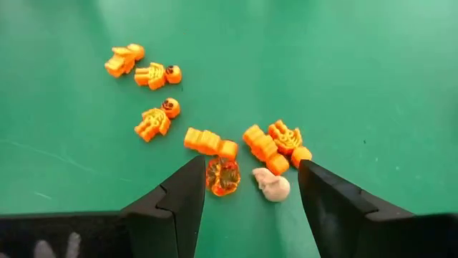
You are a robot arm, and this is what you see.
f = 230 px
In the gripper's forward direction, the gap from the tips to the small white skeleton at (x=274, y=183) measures 2.4 cm.
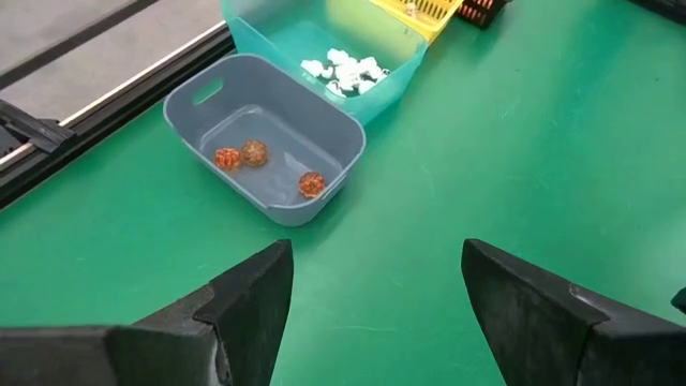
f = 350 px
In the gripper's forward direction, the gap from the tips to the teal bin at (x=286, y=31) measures 37.0 cm.
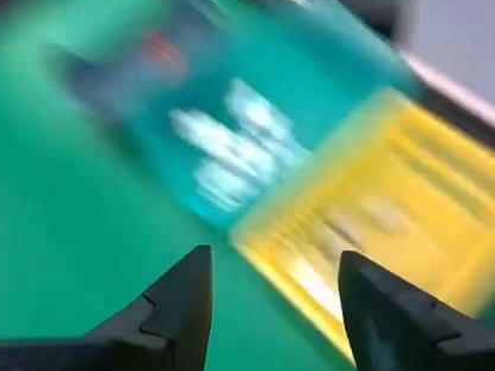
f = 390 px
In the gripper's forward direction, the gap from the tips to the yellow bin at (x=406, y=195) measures 17.4 cm.
